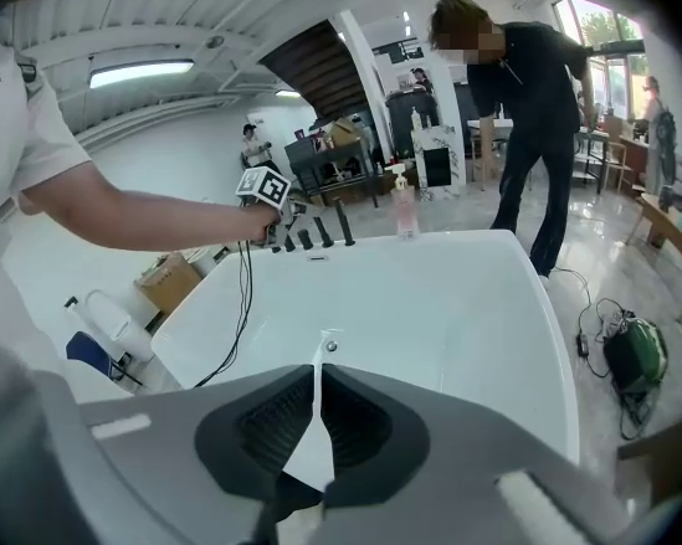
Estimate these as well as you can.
Input: In terms of distance from the camera, does the spot at (234, 257) exceed the spot at (345, 250)?
Output: yes
Input: Order the spot at (191, 364) and the spot at (455, 221) by distance to the camera: which is closest?
Output: the spot at (191, 364)
Input: What's the distance from my viewpoint to the spot at (159, 279), in mm?
Output: 1468 millimeters
Input: What distance separates the spot at (154, 225) from the camera, in mm?
Output: 209 millimeters
Input: Give the depth of the spot at (328, 144) relative to the camera. Use mm.
Output: 2351 millimeters
